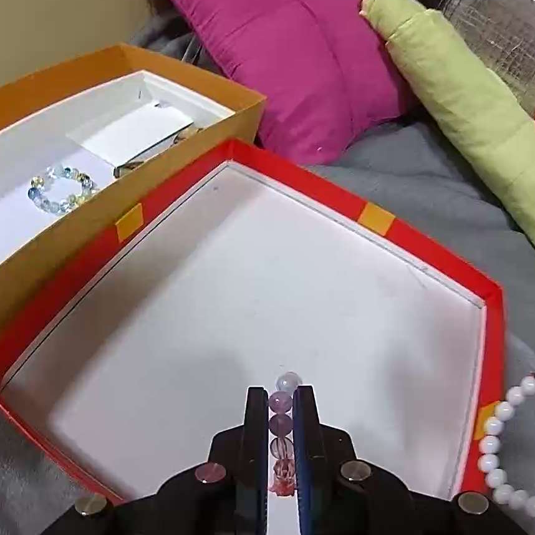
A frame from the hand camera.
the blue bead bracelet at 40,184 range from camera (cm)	25
